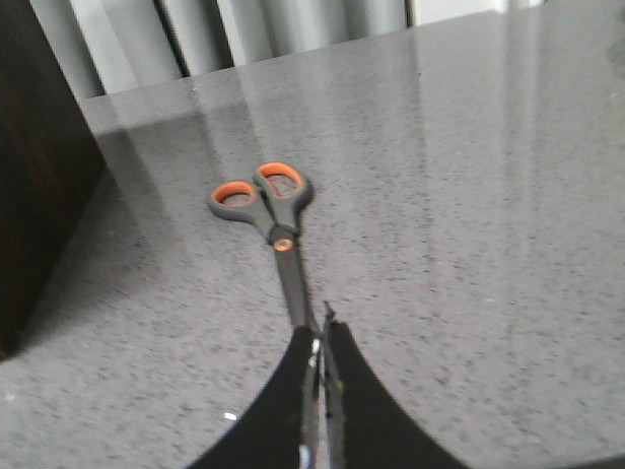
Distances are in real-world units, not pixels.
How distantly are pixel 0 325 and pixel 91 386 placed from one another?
0.252 feet

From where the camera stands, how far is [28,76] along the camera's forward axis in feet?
1.24

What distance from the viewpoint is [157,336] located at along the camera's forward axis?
0.947 feet

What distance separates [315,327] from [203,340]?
0.205 feet

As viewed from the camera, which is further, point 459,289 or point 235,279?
point 235,279

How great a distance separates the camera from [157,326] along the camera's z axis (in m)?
0.30

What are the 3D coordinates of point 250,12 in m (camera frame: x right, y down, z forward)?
(-0.086, -0.305, 0.682)

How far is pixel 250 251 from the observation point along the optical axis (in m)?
0.34

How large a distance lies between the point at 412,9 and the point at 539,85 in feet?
0.98

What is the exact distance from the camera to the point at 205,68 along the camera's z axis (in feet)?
2.36

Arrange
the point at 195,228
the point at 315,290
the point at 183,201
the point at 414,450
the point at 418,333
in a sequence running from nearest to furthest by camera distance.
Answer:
the point at 414,450
the point at 418,333
the point at 315,290
the point at 195,228
the point at 183,201

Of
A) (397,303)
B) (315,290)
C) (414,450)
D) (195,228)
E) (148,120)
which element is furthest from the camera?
(148,120)

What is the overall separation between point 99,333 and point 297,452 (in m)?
0.27

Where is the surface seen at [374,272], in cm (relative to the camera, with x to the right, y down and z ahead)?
(3.7, 2.3, 29.6)

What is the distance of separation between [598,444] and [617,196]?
17.9cm

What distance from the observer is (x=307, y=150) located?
0.45 m

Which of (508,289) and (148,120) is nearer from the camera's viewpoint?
(508,289)

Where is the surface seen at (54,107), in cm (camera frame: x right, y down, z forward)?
(-21.1, -10.4, 41.1)

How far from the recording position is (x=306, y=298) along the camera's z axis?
0.29m

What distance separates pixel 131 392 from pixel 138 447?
0.03m

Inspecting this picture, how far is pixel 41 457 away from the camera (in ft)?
0.78

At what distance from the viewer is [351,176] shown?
0.40 m
